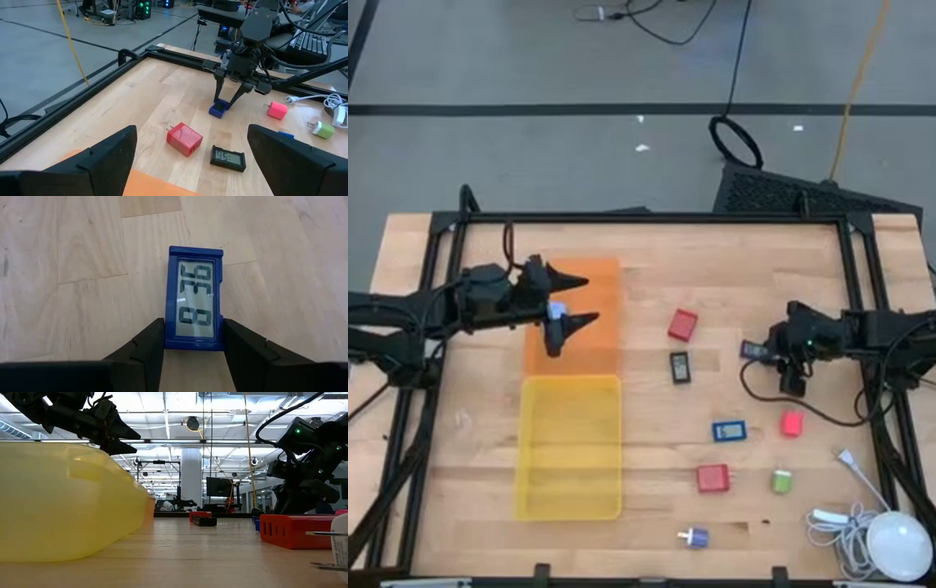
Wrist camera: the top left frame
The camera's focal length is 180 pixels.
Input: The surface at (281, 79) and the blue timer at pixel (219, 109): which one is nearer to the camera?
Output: The blue timer at pixel (219, 109)
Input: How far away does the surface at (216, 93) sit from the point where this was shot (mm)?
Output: 469 mm
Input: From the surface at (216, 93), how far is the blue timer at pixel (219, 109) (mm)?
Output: 51 mm
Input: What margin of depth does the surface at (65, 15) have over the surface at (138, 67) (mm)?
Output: 3512 mm
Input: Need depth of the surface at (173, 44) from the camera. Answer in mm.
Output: 3405 mm
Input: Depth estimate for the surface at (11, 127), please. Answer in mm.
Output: 1364 mm
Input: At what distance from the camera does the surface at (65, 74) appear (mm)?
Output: 2100 mm
